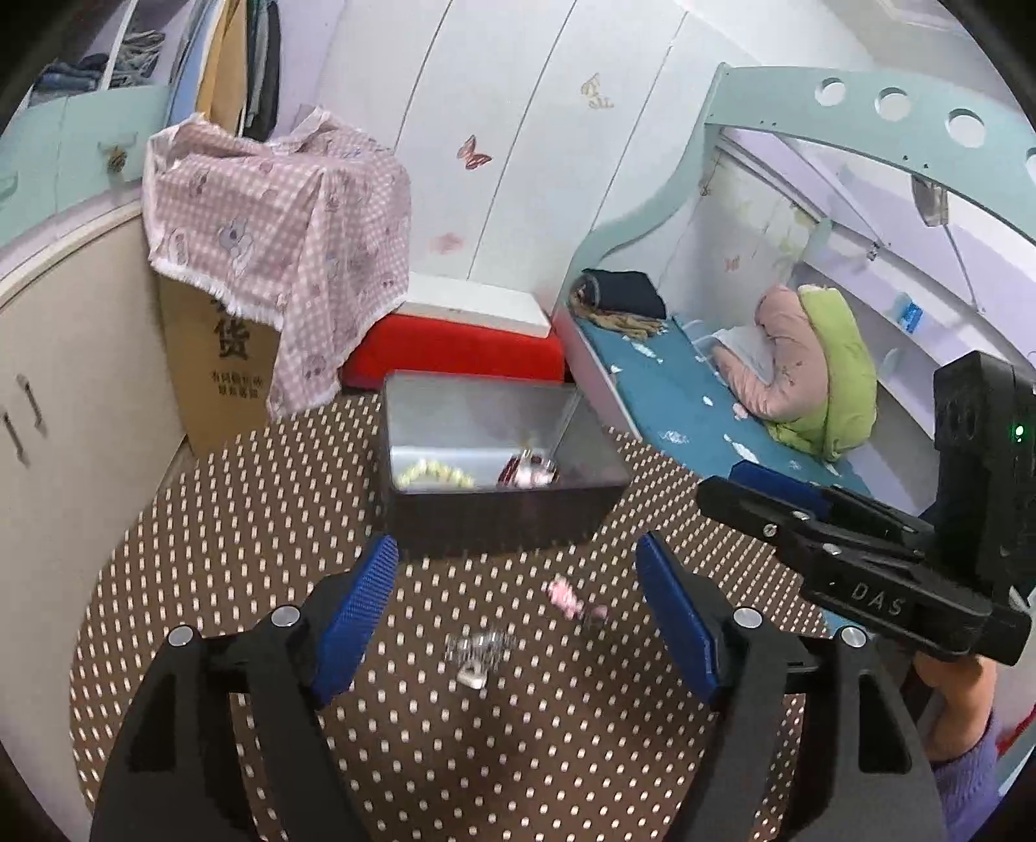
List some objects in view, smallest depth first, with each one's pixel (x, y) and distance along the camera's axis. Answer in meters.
silver hair comb: [477, 654]; 0.191 m
pink hair clip: [561, 594]; 0.231 m
yellow beaded bracelet: [423, 469]; 0.274 m
gray storage box: [474, 425]; 0.291 m
pink checkered cloth: [304, 234]; 0.601 m
cardboard box: [221, 364]; 0.765 m
red box: [397, 342]; 1.231 m
white flat box: [443, 298]; 1.288 m
folded dark clothing: [629, 292]; 1.370 m

